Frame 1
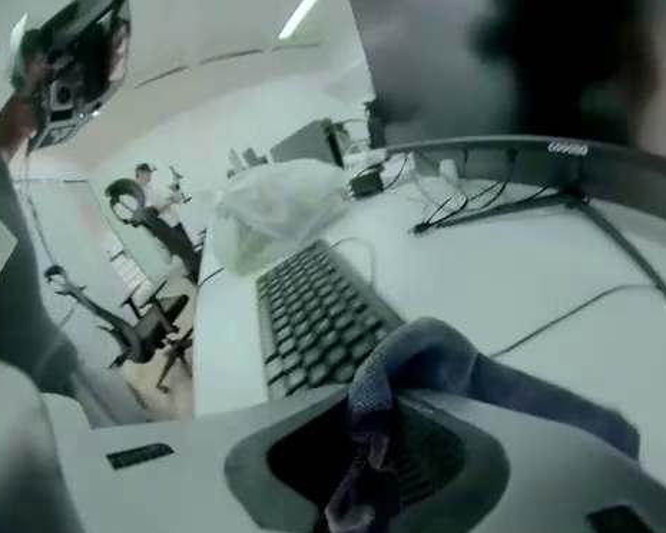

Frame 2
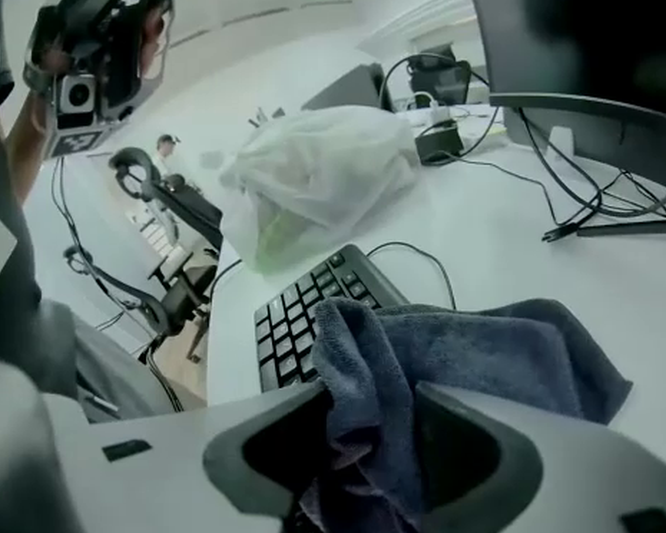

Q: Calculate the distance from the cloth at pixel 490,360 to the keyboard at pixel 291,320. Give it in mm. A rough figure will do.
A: roughly 160 mm
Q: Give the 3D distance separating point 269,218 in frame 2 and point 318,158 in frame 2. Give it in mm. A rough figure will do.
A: roughly 102 mm
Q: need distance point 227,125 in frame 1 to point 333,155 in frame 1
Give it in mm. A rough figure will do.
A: roughly 3768 mm
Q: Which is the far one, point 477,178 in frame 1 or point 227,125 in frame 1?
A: point 227,125 in frame 1
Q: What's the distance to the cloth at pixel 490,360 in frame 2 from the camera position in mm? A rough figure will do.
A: roughly 90 mm
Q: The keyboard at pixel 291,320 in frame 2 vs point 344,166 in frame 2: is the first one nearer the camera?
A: yes
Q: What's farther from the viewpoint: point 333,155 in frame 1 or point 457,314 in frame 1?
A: point 333,155 in frame 1
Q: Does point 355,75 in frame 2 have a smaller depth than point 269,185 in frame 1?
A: no
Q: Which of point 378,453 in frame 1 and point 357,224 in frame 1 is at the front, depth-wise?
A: point 378,453 in frame 1
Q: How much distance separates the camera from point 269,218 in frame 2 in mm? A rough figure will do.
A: roughly 293 mm
